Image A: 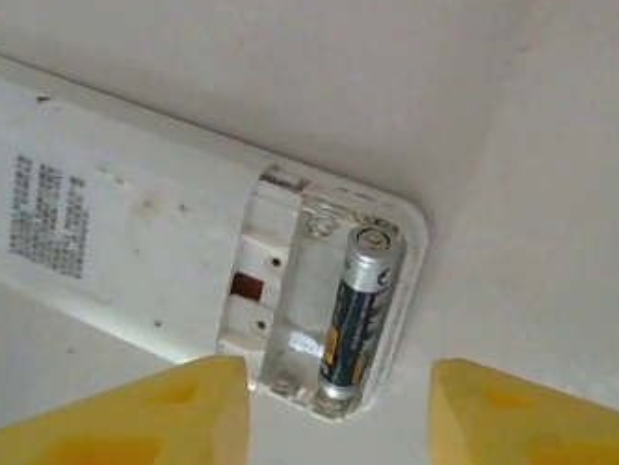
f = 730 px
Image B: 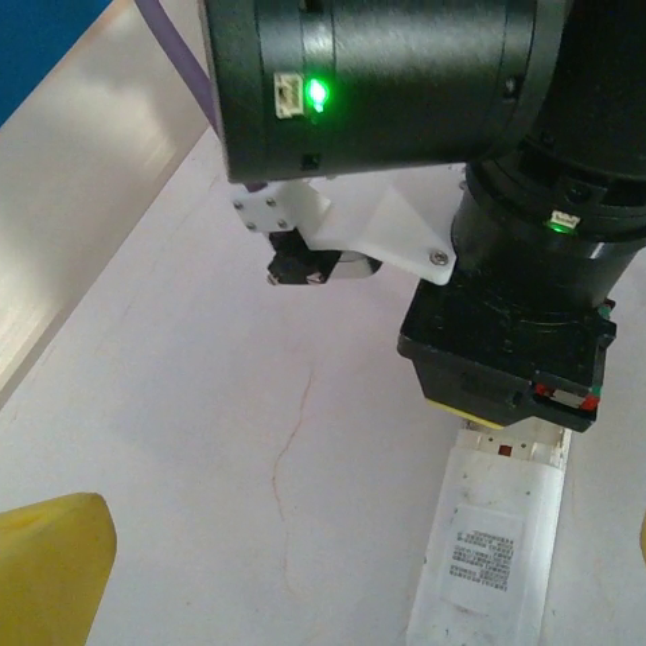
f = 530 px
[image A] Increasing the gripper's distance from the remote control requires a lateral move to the right.
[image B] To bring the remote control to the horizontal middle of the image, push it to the left.
